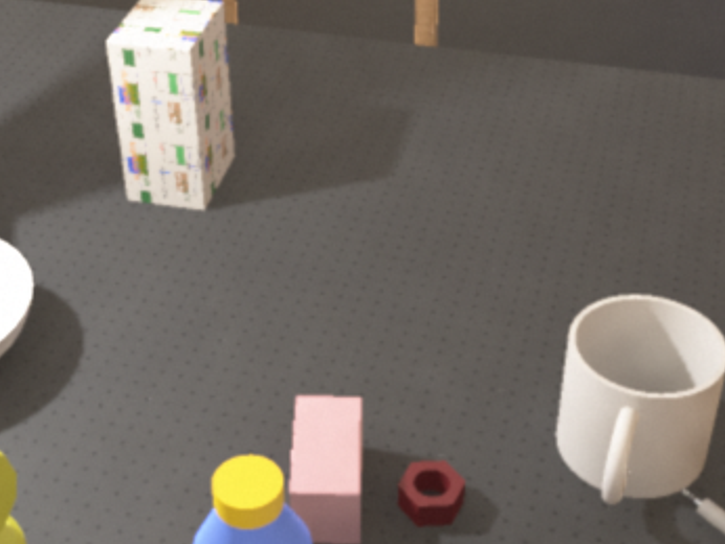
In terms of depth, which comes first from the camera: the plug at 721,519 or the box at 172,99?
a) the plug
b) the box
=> a)
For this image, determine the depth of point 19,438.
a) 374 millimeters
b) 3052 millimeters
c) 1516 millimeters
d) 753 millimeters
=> d)
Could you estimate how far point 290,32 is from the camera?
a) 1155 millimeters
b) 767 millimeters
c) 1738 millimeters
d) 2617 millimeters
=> a)
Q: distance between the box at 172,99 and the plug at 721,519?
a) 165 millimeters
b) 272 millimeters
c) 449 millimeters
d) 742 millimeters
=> c)
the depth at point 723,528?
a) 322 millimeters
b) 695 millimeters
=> b)
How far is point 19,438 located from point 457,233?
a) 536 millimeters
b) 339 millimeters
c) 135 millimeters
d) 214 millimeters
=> b)
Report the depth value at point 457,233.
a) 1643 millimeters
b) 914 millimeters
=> b)
